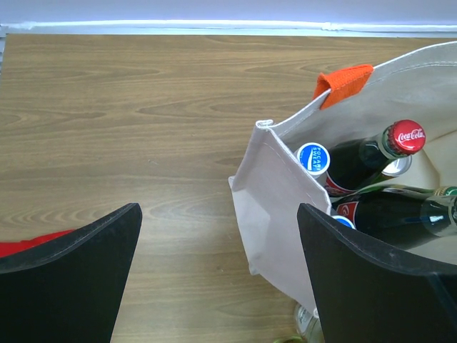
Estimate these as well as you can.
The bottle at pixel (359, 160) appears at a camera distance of 26 centimetres.
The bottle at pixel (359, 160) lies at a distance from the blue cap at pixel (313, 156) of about 6 centimetres.
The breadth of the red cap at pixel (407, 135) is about 3 centimetres.
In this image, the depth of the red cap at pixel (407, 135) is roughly 21 centimetres.
